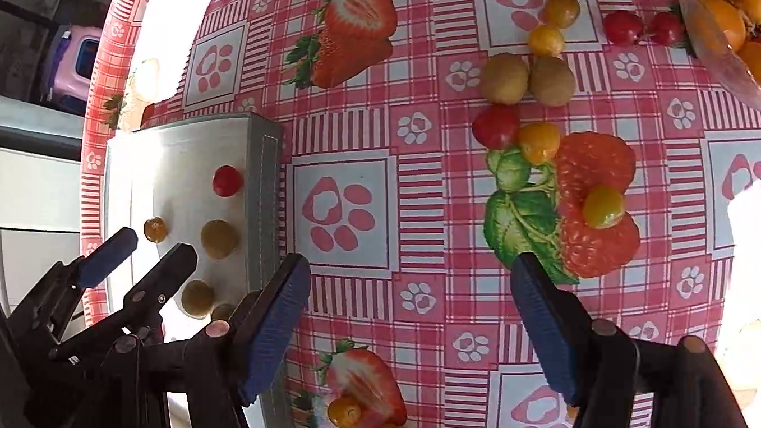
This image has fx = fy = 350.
<question>Does a band rising from the image's bottom edge touch the red cherry tomato located at column 497, row 125 before it touches the yellow fruit located at column 547, row 41?</question>
<answer>Yes.</answer>
<question>Counting pixel rows from the top of the image, which of the red cherry tomato located at column 497, row 125 or the yellow fruit located at column 547, row 41 has the higher row index?</question>
<answer>The red cherry tomato.</answer>
